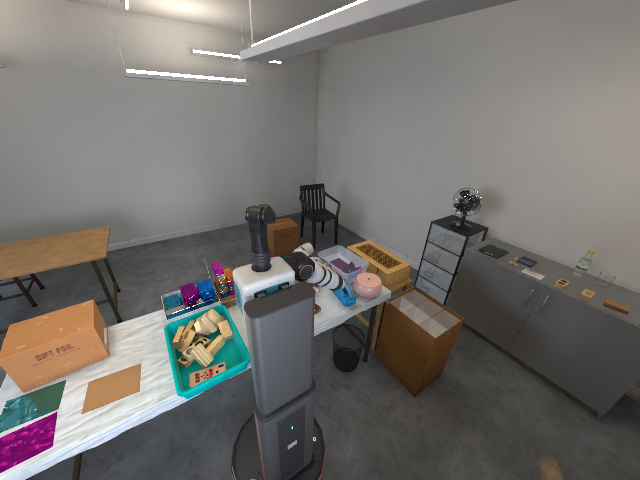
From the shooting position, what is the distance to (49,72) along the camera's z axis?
260.2 cm

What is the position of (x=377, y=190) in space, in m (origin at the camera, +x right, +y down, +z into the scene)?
(0.829, -0.714, 3.666)

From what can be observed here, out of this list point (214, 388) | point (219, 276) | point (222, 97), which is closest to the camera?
point (219, 276)

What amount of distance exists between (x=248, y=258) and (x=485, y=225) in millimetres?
2829

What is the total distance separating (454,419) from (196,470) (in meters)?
1.68

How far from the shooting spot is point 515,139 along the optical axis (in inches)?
86.13

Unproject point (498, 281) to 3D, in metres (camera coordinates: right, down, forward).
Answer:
(1.483, 0.345, 2.113)

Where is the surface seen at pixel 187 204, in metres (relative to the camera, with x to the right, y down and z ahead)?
(-2.003, -0.537, 3.845)

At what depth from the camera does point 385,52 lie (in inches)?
119.72

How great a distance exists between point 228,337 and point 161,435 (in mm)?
910

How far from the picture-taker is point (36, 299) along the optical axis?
8.656ft

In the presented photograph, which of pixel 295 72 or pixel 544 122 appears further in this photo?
pixel 295 72

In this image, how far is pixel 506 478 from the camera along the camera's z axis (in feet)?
4.89

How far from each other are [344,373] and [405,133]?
270.3 cm

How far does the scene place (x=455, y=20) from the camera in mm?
2356

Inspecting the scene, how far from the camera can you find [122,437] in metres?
1.60

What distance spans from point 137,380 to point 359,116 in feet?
12.18

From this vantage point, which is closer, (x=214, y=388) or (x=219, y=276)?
(x=219, y=276)

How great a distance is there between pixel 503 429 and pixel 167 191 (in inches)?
172.54

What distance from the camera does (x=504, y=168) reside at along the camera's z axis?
2304 millimetres

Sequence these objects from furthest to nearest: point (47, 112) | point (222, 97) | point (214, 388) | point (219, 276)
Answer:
point (222, 97) > point (47, 112) > point (214, 388) > point (219, 276)

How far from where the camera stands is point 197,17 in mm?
2823

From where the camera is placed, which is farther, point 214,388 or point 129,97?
point 129,97
